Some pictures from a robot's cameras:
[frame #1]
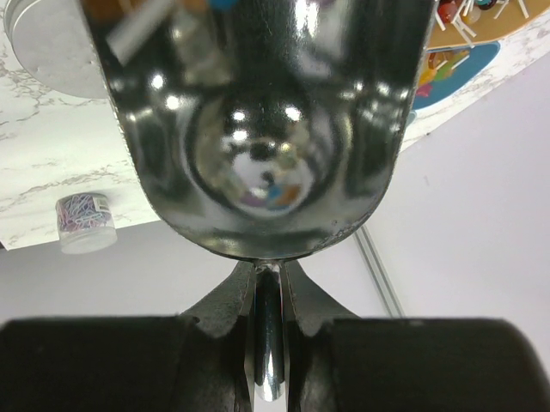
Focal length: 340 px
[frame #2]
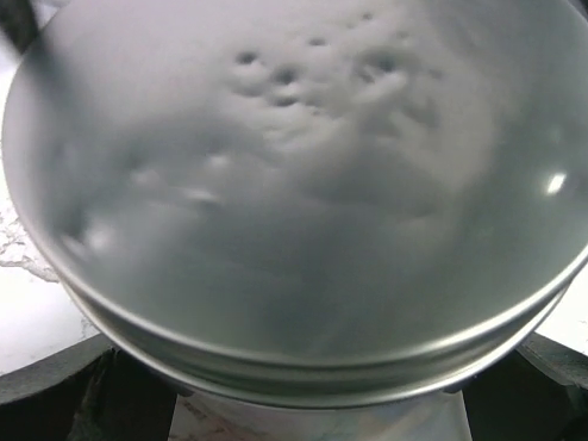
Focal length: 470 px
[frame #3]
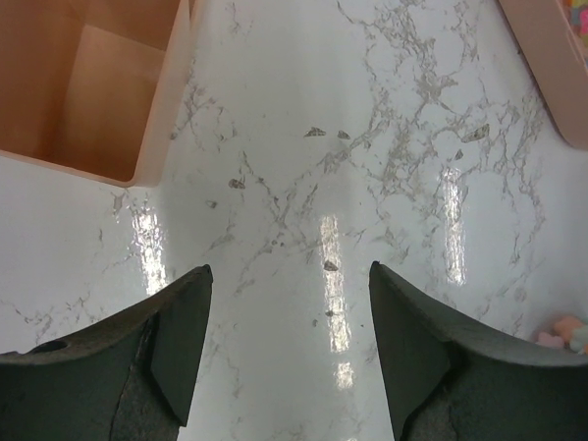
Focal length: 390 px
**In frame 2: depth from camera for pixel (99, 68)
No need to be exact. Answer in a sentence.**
The camera sees pixel (99, 68) at a depth of 3 inches.

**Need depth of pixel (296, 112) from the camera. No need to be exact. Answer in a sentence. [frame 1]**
Along the camera's viewing axis, pixel (296, 112) is 3 inches out.

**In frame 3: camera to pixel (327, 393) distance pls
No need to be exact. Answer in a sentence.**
The z-distance from the camera to pixel (327, 393) is 11 inches.

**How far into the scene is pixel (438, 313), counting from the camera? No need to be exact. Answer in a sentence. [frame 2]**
The distance from the camera to pixel (438, 313) comes out to 2 inches.

